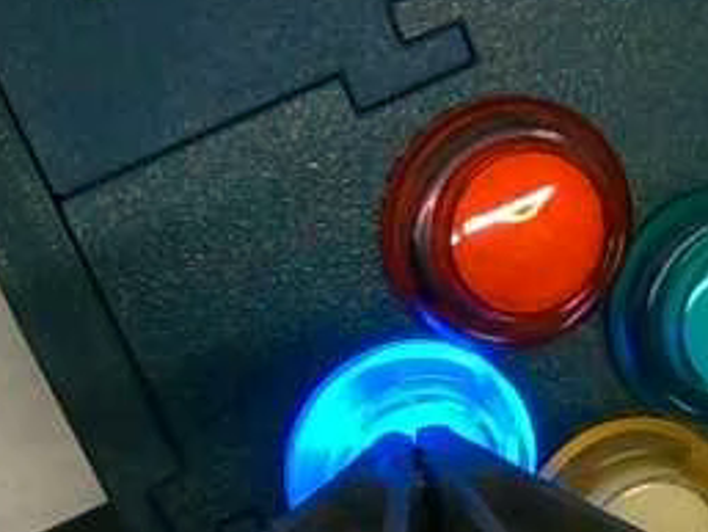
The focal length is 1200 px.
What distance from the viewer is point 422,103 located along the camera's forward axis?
5.84 inches

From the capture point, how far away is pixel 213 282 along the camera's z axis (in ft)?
0.480

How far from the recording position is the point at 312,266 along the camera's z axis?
0.149 metres

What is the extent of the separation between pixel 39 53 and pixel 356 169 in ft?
0.131

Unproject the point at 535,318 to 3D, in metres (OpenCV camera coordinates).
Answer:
(0.023, 0.007, 0.150)

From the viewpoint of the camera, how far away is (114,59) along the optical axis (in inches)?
5.46

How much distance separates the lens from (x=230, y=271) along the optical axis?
0.481 feet

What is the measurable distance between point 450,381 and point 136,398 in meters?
0.039

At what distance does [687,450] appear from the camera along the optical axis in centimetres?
16.4

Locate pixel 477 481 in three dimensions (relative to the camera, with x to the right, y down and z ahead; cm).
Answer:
(1.0, 1.8, 9.8)

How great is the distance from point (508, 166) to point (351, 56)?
23 millimetres

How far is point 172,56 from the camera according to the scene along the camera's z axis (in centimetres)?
14.0

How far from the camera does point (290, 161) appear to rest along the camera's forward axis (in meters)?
0.146

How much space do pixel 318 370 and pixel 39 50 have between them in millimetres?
52

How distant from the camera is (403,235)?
0.147m

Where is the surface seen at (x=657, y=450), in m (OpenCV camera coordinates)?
(0.041, 0.025, 0.162)

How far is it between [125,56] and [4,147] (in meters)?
0.018
